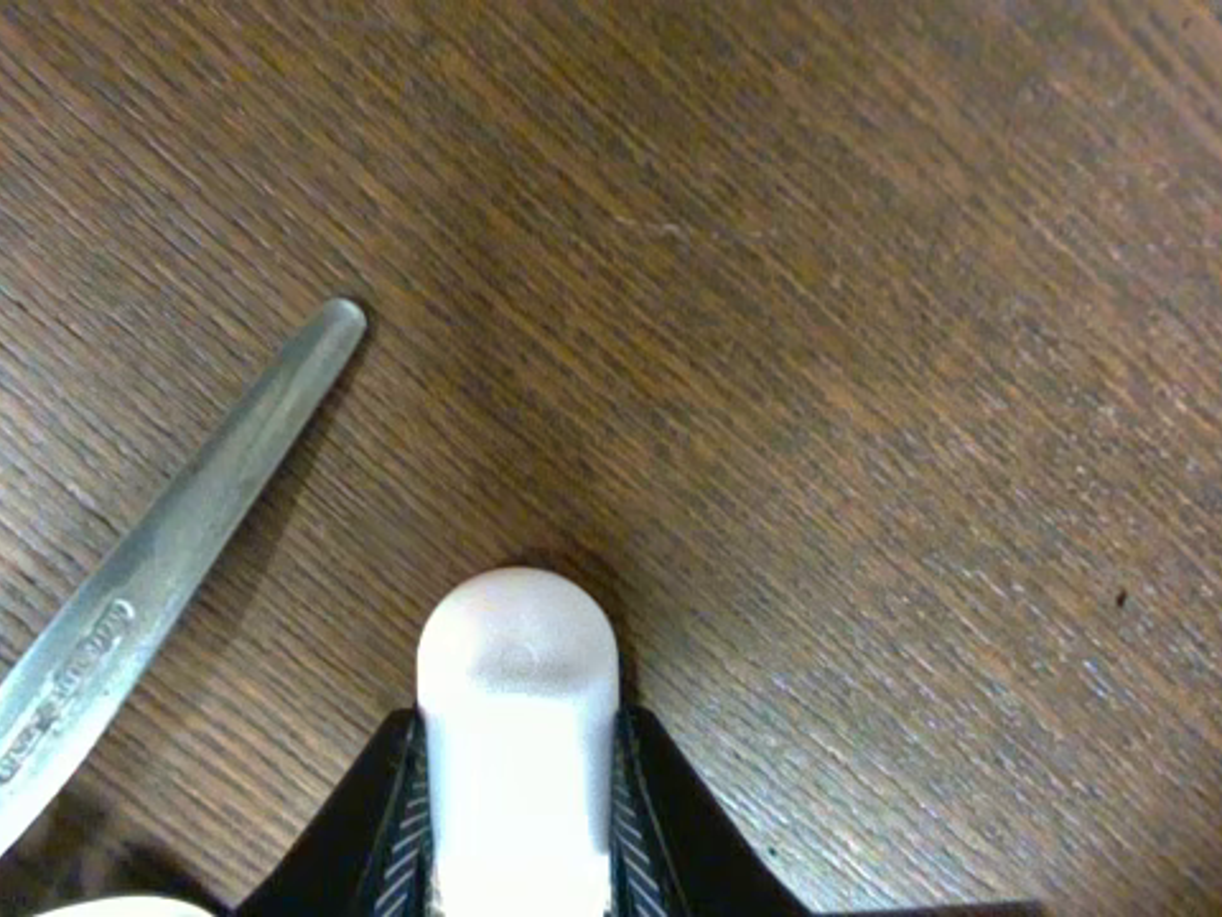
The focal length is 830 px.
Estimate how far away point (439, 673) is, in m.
0.089
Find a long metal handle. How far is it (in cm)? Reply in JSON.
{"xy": [49, 711], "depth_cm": 8.7}
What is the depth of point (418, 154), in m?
0.087
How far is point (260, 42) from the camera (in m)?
0.085
